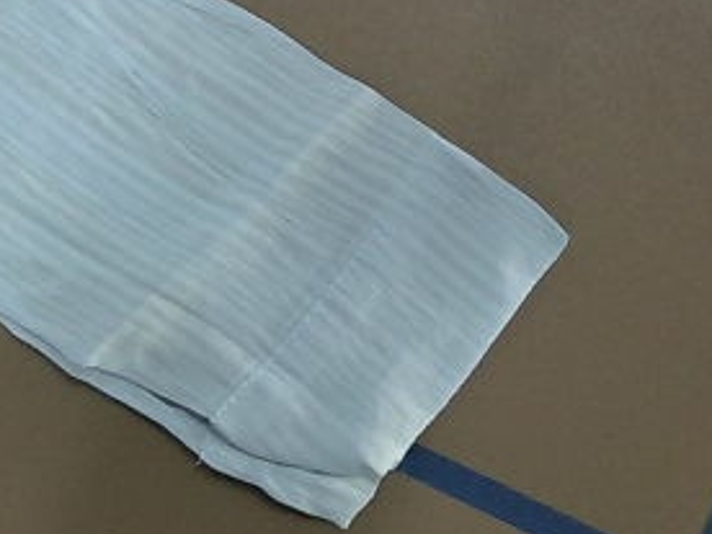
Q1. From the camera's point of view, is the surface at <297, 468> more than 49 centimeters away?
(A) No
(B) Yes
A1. A

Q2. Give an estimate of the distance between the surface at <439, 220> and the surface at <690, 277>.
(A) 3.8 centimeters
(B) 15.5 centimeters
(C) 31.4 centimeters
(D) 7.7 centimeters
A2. D

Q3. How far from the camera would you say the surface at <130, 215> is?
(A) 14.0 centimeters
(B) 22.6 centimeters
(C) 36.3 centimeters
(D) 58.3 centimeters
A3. C

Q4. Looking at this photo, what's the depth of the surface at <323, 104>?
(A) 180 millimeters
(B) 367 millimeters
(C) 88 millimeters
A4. B

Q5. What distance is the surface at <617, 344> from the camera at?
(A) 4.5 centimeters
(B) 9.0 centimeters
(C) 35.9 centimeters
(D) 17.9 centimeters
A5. C

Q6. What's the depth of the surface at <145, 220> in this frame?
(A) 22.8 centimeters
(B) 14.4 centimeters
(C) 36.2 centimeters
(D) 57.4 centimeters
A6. C

